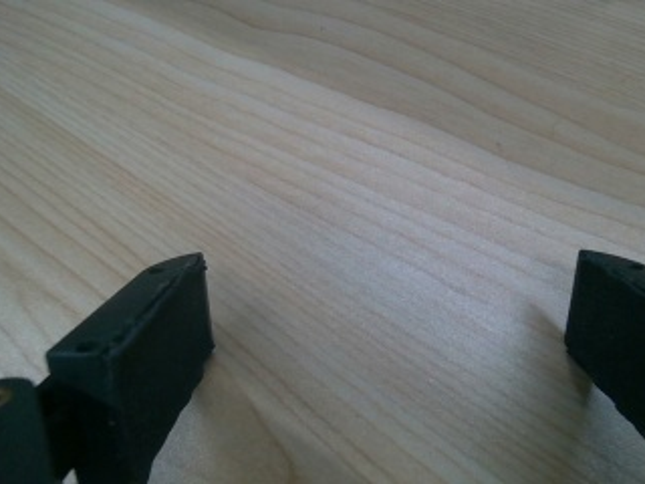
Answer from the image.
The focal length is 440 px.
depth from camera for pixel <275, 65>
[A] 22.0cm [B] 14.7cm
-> [B]
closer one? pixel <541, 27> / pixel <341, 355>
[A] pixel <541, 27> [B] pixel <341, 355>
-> [B]
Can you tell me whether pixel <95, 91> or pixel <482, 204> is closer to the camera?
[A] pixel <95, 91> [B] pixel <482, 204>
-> [B]
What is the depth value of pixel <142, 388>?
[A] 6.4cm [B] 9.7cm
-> [A]
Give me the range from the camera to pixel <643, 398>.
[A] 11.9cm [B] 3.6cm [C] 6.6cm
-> [C]
